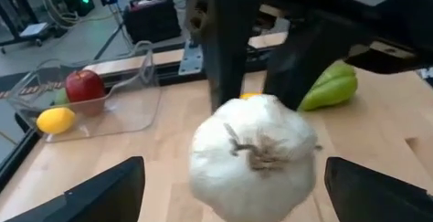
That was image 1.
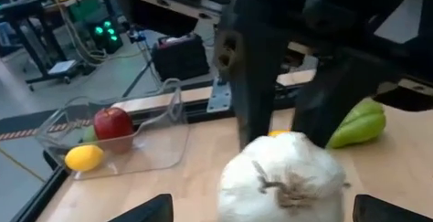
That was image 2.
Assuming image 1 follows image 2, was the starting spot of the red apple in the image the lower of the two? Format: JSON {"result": "yes"}
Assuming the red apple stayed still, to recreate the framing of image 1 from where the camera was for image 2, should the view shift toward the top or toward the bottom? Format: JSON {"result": "toward the bottom"}
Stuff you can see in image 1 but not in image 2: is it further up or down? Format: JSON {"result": "down"}
